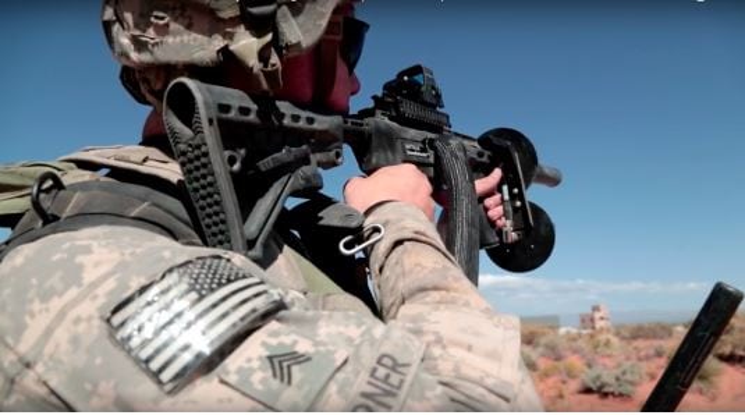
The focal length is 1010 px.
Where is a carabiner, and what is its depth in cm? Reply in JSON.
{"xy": [364, 244], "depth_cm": 119.4}
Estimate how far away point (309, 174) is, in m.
1.22
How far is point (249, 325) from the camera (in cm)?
90.0
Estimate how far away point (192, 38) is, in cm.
120.1
